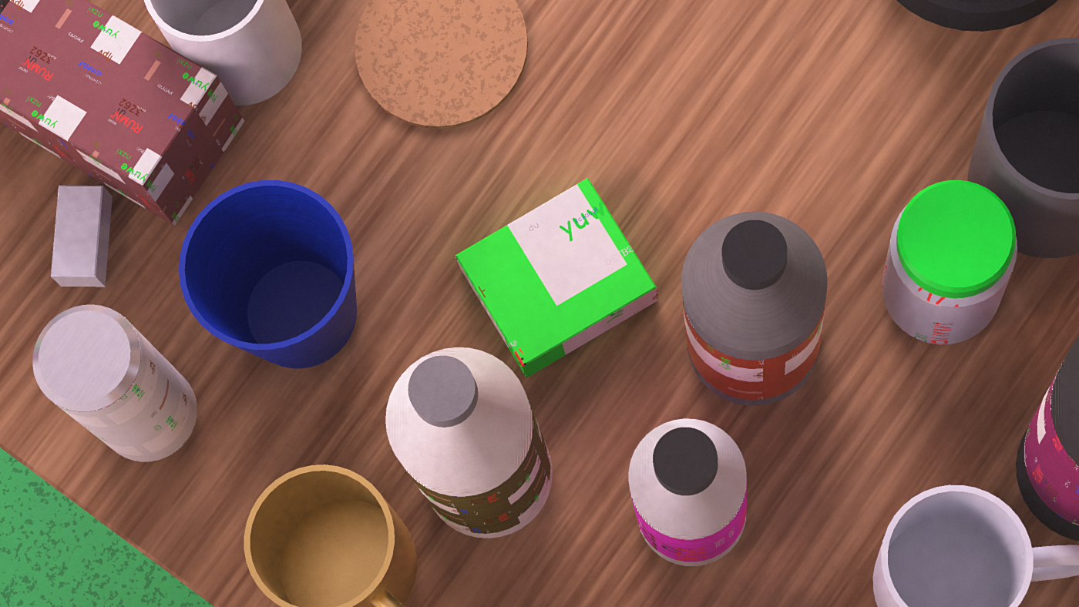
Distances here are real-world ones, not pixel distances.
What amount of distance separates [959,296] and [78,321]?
1.399 feet

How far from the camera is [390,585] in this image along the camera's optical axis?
1211 millimetres

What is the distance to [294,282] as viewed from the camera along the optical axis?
131.2 cm

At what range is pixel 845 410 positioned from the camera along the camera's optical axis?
127.4 cm

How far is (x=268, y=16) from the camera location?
4.165 ft

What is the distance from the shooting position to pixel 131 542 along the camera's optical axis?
4.227 ft

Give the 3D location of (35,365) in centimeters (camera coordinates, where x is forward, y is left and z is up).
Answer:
(117.9, 24.3, -3.0)

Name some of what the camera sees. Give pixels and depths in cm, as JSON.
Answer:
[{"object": "box", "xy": [557, 277], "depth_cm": 127.7}]

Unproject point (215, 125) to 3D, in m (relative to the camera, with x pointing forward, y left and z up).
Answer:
(1.306, 0.173, 0.095)

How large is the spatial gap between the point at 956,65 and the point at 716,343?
25.0 centimetres

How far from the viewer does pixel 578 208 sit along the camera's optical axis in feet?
4.219

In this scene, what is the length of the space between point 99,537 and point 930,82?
1.070 metres

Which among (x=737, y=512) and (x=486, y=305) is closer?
(x=737, y=512)

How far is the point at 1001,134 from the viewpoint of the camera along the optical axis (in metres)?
1.301

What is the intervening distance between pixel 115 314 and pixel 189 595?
3.216 feet

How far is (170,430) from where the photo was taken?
126.3 cm

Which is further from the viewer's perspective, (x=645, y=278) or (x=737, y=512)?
(x=645, y=278)

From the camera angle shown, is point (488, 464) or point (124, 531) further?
point (124, 531)
